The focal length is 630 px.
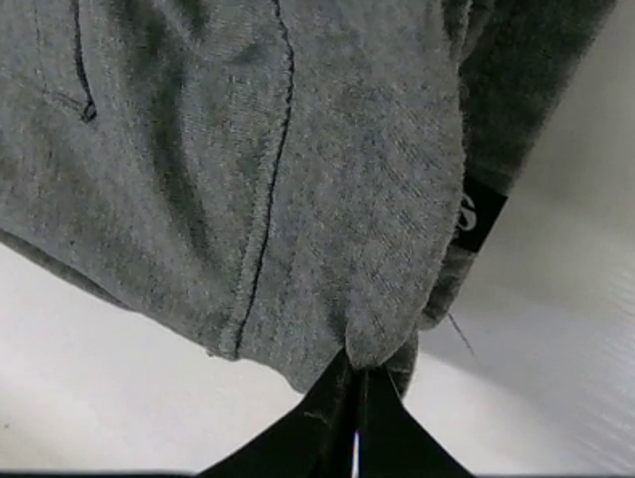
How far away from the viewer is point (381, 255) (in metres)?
0.14

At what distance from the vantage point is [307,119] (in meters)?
0.15

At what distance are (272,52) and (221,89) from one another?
2.1 centimetres

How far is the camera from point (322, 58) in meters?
0.14

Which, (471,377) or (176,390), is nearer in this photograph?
(471,377)

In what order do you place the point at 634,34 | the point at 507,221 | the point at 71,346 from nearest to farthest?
1. the point at 634,34
2. the point at 507,221
3. the point at 71,346

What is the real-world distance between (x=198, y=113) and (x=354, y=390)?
0.09 meters

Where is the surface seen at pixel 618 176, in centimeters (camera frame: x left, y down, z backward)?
(-6.7, -1.4, -13.7)

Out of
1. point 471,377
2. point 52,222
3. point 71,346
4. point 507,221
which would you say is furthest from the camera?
point 71,346

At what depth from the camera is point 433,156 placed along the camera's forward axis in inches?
5.02

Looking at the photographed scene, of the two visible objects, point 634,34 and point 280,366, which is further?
point 280,366

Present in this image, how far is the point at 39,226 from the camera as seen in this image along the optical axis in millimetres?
222

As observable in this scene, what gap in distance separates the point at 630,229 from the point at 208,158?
0.356 feet

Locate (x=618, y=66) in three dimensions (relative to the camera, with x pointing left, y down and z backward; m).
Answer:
(-0.062, -0.036, -0.128)

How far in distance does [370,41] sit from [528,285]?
7.3 centimetres

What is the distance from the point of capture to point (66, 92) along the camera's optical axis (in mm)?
199

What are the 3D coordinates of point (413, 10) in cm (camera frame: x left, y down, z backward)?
(-1.8, -4.2, -11.8)

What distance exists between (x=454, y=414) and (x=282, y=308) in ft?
0.21

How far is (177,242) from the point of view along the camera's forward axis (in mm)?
189

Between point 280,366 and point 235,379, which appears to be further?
point 235,379

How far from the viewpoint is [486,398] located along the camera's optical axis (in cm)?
18.0

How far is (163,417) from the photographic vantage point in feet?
0.87

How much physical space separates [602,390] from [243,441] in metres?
0.14
